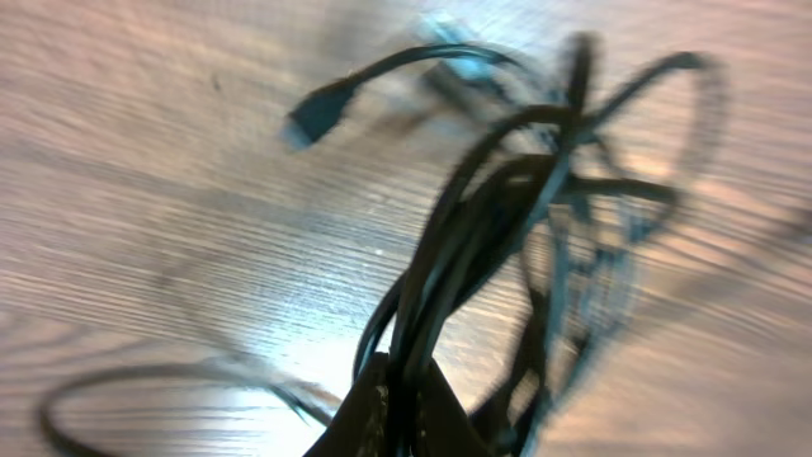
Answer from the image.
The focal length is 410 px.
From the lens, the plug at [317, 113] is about 19.3 cm away.
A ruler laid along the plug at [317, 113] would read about 4.1 cm.
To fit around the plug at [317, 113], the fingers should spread 1.8 cm.
